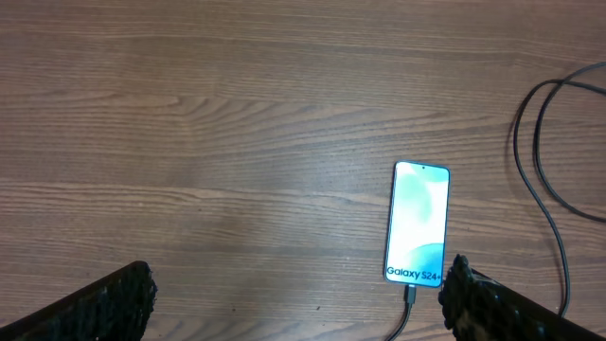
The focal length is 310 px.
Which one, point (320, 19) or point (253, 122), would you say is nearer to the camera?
point (253, 122)

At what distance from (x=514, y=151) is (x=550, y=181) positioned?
0.070 m

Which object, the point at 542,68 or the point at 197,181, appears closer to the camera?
the point at 197,181

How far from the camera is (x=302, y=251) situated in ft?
1.288

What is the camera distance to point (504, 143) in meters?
0.436

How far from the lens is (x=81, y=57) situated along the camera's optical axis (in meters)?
0.413

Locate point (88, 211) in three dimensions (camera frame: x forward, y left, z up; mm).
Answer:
(382, 270, -51)

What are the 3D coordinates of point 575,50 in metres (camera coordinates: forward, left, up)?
(0.469, -0.418, 0.185)

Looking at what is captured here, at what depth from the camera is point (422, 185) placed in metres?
0.409

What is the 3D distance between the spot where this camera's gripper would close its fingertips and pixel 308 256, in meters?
0.306

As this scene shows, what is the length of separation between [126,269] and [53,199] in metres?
0.398

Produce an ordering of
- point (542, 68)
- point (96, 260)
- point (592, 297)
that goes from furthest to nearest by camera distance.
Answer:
point (542, 68)
point (592, 297)
point (96, 260)

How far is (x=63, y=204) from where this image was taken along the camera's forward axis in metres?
0.382

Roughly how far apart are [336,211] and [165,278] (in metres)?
0.230

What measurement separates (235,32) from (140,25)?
132mm

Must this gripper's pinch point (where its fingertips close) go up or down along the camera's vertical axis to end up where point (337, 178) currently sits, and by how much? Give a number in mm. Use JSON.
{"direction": "up", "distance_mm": 24}

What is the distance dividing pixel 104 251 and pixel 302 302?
0.830 ft

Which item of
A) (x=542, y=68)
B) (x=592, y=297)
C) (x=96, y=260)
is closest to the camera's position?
(x=96, y=260)

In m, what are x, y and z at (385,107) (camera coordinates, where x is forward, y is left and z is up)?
(0.431, -0.115, 0.089)

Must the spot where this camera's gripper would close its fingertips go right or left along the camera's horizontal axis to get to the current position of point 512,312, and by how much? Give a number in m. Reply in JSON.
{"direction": "right", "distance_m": 0.048}

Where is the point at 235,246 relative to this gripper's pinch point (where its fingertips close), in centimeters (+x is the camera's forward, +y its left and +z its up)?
(29.3, 8.6, -6.2)

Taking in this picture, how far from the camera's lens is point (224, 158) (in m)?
0.405

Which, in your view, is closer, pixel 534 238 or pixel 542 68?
pixel 534 238

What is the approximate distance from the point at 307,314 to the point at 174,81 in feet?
1.153

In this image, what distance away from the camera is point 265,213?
15.63 inches

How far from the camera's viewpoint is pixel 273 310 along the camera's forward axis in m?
0.379

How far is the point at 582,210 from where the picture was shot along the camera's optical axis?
430 mm
